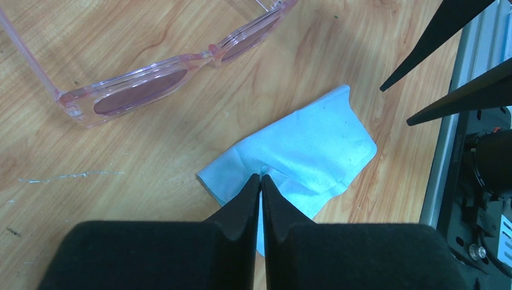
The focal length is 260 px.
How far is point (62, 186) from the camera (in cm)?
13.1
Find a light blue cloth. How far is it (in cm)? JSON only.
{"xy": [313, 149], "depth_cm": 19.2}
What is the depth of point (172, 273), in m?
0.030
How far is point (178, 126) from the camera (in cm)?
16.0
